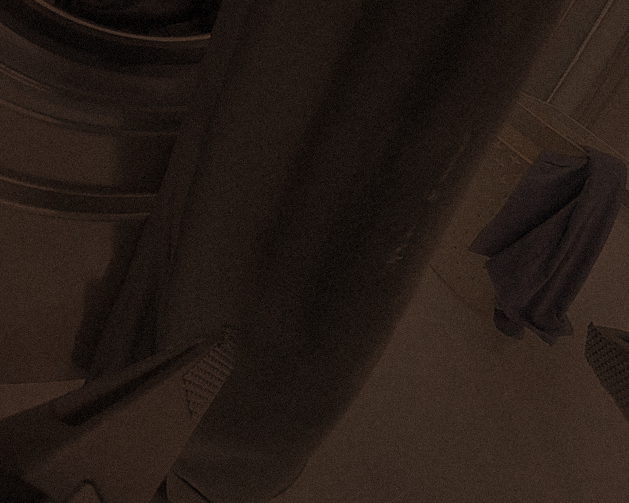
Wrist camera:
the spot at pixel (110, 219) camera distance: 9 inches
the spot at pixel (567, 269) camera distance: 19 inches
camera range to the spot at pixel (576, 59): 55 inches
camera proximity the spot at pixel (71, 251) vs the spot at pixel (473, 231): the spot at pixel (71, 251)
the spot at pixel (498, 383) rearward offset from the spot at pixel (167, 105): 13 inches
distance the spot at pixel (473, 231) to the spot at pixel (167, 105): 21 inches
